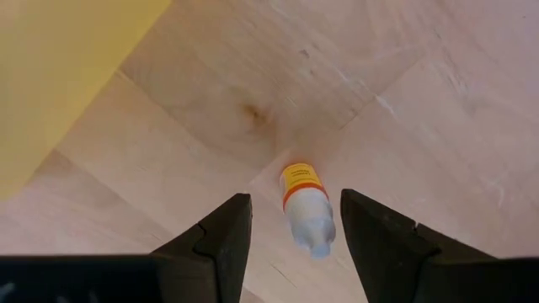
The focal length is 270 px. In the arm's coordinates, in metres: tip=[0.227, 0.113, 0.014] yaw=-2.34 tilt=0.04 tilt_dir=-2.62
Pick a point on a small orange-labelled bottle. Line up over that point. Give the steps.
Small orange-labelled bottle: pixel (305, 206)
Spot straight below the gripper: (297, 198)
Gap right in the image ≈ 0.001 m
Gap up in the image ≈ 0.003 m
Image right, in the arm's axes = (cos(yaw), sin(yaw)) = (cos(-2.34), sin(-2.34)) = (-0.696, -0.718)
Image up, in the arm's axes = (-sin(yaw), cos(yaw)) = (0.718, -0.696)
Move = gap right × image right + gap up × image up = 0.001 × (-0.696, -0.718) + 0.003 × (0.718, -0.696) = (0.001, -0.003) m
New position = tip + move = (0.227, 0.113) + (0.001, -0.003) = (0.228, 0.110) m
Distance to move = √(0.001² + (-0.003)²) = 0.003 m
Lined up already (within 0.02 m)? 0.003 < 0.02, so yes
